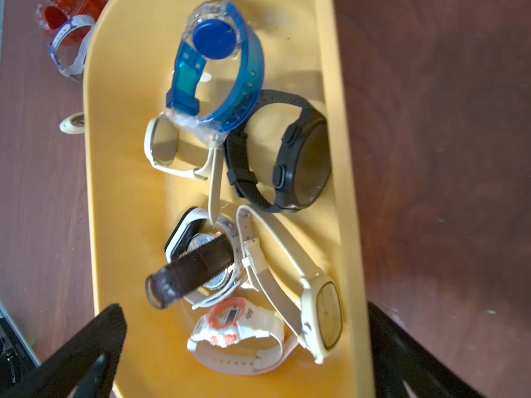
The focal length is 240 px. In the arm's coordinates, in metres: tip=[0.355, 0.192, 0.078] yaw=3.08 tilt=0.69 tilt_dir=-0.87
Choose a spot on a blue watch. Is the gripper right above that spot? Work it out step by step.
Blue watch: pixel (218, 33)
Where the gripper would land: (294, 271)
Gap right in the image ≈ -0.036 m
Gap up in the image ≈ 0.135 m
Image right, in the arm's axes = (cos(yaw), sin(yaw)) = (cos(3.08), sin(3.08)) = (-0.998, 0.062)
Image up, in the arm's axes = (-sin(yaw), cos(yaw)) = (-0.062, -0.998)
Move = gap right × image right + gap up × image up = -0.036 × (-0.998, 0.062) + 0.135 × (-0.062, -0.998) = (0.028, -0.137) m
New position = tip + move = (0.355, 0.192) + (0.028, -0.137) = (0.383, 0.055) m
Length of the move = √(0.028² + (-0.137)²) = 0.140 m
Lined up (within 0.02 m)? 0.140 ≥ 0.02, so no
